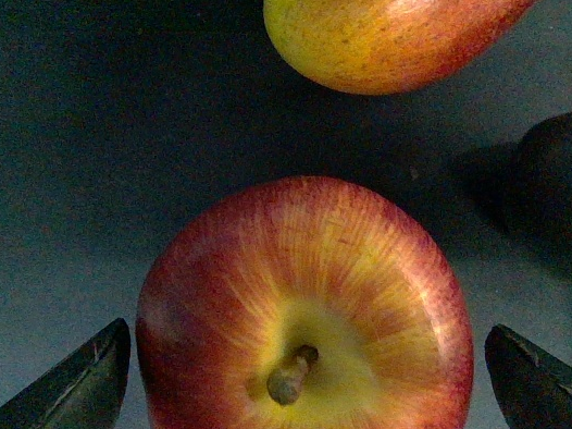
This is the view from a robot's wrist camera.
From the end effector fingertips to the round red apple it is 0.9 inches.
